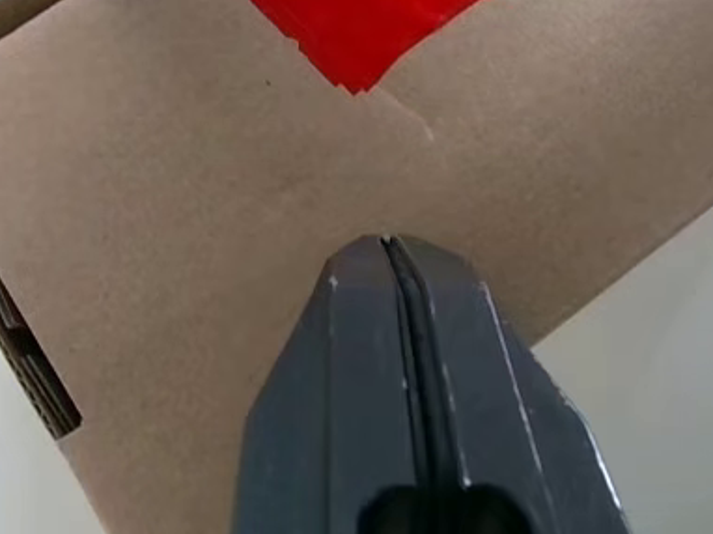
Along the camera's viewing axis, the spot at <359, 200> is 10.7 centimetres out.
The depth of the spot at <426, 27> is 11.3 centimetres.
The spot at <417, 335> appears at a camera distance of 7.1 centimetres.
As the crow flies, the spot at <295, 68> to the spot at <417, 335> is 5.8 centimetres.
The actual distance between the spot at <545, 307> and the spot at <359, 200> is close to 3.0 centimetres.
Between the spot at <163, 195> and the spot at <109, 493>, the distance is 4.2 centimetres.
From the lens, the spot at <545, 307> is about 10.1 centimetres away.
